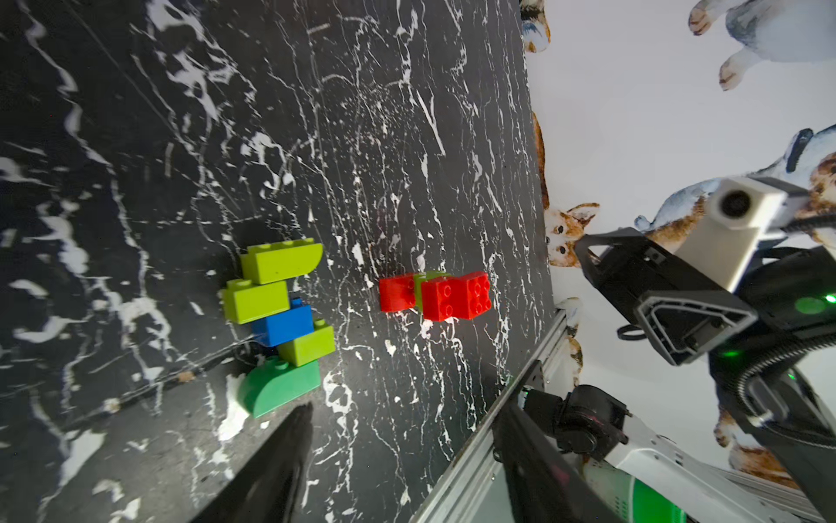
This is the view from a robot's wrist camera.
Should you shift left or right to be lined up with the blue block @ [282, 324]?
Relative to the end effector, the blue block @ [282, 324] falls on the left.
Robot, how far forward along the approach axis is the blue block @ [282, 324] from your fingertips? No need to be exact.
In the gripper's forward direction, the gap from the tips to the blue block @ [282, 324] measures 9cm.
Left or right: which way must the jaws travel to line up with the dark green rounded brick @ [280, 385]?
Relative to the gripper, the dark green rounded brick @ [280, 385] is on the left.
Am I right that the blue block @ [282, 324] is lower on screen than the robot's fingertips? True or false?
False.
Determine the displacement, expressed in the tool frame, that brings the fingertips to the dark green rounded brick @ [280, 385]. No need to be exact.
The TCP reaches the dark green rounded brick @ [280, 385] after a tool-frame translation of 8cm to the left, 7cm down and 7cm forward.
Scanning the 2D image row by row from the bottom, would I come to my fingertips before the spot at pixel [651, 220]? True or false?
True.
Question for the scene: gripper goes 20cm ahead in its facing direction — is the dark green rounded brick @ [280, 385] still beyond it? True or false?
False.
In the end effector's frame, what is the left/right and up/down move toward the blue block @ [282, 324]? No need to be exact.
In the gripper's own frame, pointing the fingers straight at the blue block @ [282, 324] calls for a shift of 8cm to the left and 4cm down.
